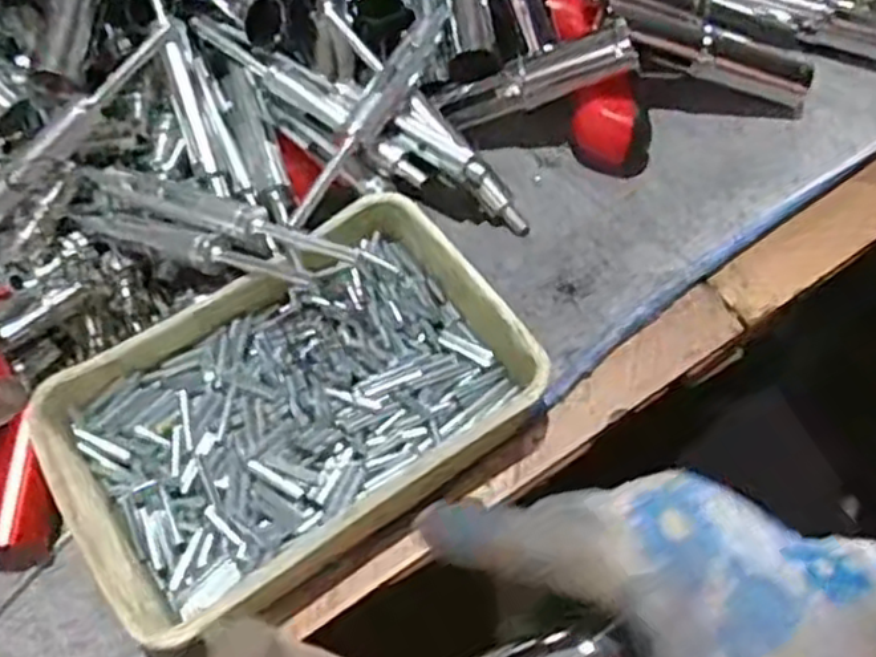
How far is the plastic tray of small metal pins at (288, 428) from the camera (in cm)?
40.6
